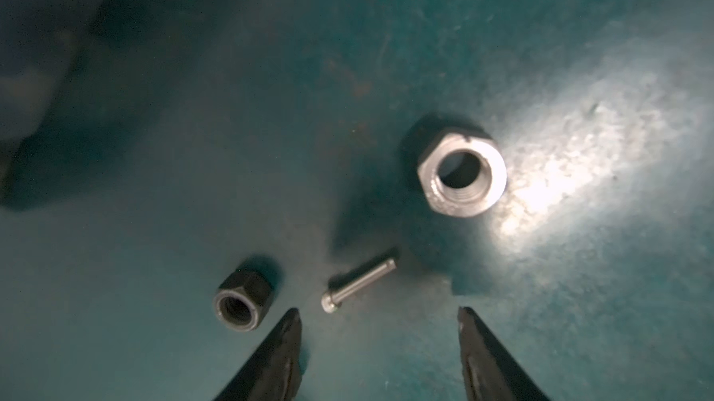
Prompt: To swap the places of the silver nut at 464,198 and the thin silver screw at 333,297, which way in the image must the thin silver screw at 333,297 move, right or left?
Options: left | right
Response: right

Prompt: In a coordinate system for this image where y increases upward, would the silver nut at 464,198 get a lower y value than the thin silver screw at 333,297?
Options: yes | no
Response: no

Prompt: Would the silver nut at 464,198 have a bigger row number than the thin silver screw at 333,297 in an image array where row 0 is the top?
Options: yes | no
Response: no

